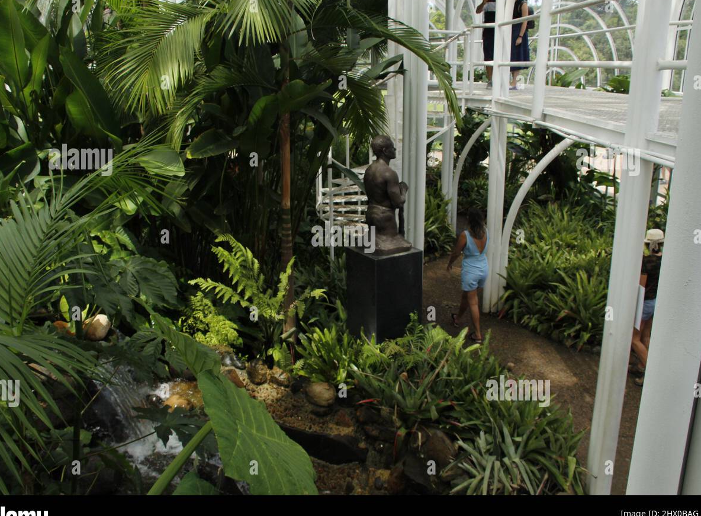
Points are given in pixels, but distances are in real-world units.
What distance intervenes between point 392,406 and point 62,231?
2.93 metres

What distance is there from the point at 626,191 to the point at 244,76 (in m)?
2.99

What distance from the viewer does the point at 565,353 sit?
263 inches

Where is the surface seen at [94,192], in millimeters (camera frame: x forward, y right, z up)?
(5294, -2176, 553)

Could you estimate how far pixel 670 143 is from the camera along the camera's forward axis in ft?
10.3

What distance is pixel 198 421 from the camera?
2.65m

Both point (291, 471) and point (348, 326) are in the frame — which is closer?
point (291, 471)

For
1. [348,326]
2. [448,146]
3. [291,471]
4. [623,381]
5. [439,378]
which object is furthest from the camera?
[448,146]

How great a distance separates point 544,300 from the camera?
722 centimetres

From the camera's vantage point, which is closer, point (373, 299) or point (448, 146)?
point (373, 299)

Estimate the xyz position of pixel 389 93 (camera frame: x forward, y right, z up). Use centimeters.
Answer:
(733, 46, 191)

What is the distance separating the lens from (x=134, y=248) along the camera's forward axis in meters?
5.12

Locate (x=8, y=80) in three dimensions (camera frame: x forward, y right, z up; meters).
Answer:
(5.37, -2.95, 1.53)

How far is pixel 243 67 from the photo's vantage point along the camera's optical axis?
16.4 feet

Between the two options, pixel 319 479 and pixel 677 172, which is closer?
pixel 677 172

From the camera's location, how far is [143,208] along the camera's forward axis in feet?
16.7

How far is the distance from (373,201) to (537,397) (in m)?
2.20

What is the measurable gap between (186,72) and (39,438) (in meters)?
3.24

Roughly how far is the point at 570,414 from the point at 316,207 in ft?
15.9

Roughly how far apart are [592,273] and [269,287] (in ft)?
12.8

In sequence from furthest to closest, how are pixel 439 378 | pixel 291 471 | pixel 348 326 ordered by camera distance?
1. pixel 348 326
2. pixel 439 378
3. pixel 291 471

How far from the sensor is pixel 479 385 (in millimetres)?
4884

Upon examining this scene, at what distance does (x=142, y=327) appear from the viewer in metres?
3.14
